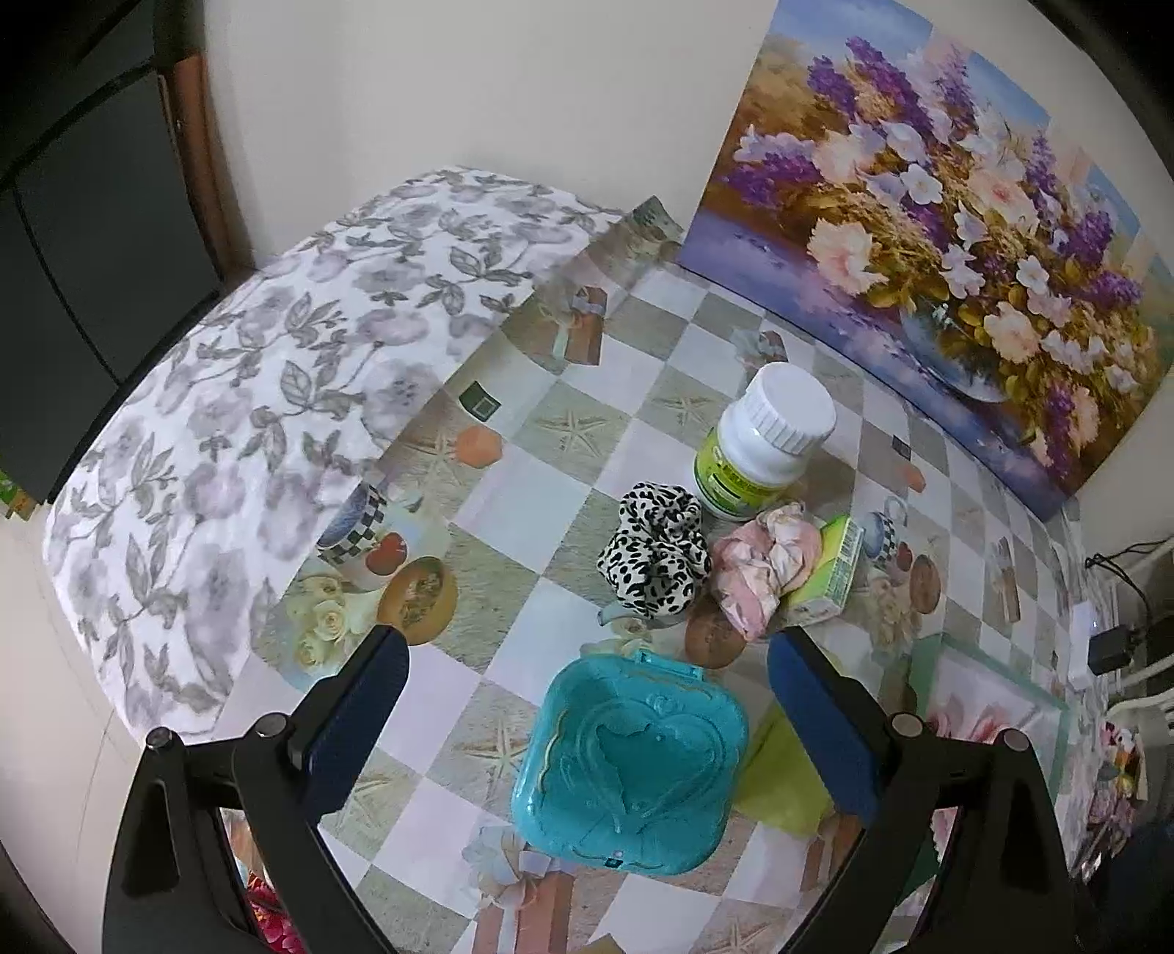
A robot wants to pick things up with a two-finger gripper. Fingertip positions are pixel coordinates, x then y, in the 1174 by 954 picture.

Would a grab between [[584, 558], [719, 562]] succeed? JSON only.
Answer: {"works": true}

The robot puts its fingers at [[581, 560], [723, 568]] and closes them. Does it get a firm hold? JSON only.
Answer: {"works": true}

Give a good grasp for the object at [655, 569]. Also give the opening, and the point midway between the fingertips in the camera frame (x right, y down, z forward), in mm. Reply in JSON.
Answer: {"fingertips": [[579, 545], [724, 558]], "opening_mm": 86, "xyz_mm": [39, 27, 249]}

